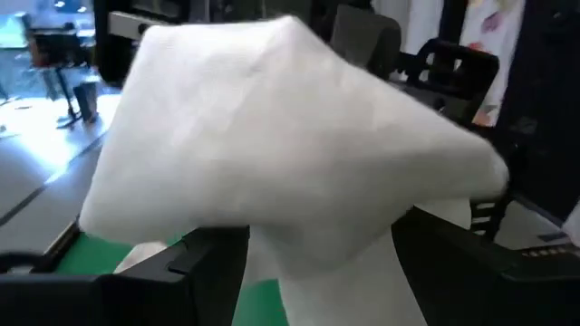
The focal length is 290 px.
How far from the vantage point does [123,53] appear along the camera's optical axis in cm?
13.4

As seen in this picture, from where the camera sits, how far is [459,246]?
0.069 meters

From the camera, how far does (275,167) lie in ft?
0.244

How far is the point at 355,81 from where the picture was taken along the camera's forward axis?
0.260 ft

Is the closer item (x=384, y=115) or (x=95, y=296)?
(x=95, y=296)

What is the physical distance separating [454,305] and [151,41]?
0.369 ft

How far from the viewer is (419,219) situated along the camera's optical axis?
8.6cm

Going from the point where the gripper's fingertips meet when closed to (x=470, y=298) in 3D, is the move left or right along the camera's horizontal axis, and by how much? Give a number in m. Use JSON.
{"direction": "right", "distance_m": 0.029}

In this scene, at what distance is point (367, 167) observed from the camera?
7.5cm

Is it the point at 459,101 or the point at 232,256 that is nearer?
the point at 232,256

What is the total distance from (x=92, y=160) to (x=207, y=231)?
3.342 meters

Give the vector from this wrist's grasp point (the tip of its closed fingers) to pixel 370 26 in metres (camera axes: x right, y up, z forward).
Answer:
(0.023, 0.078, 0.013)

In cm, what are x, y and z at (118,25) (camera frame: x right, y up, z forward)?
(-7.6, 6.1, 12.6)

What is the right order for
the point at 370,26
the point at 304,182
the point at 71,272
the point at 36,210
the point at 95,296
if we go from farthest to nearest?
the point at 36,210, the point at 71,272, the point at 370,26, the point at 304,182, the point at 95,296

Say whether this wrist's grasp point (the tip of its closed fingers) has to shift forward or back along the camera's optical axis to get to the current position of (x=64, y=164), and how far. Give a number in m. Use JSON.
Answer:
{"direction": "forward", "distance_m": 2.636}

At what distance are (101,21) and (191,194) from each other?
101 mm

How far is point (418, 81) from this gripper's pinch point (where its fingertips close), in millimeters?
96

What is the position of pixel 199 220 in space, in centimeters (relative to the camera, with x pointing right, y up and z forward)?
(-2.5, -1.5, 8.0)

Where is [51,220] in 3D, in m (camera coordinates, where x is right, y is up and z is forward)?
(-1.653, -0.376, 1.987)

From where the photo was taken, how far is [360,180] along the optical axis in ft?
0.249

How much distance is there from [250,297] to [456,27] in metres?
0.610

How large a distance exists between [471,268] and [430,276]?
1.7cm

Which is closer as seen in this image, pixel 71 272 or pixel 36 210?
pixel 71 272

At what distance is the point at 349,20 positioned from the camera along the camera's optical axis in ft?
0.412

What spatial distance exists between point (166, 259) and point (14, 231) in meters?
2.565

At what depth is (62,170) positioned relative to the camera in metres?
2.637

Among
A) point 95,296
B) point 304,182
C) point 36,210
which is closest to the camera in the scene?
point 95,296
